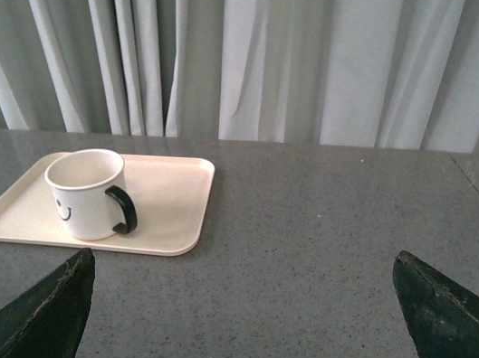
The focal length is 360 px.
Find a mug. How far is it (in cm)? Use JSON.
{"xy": [81, 189], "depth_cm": 41.3}
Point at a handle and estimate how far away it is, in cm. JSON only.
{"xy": [120, 197], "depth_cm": 42.7}
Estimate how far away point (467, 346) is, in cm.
7.4
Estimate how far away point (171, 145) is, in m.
0.695
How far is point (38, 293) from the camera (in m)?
0.078
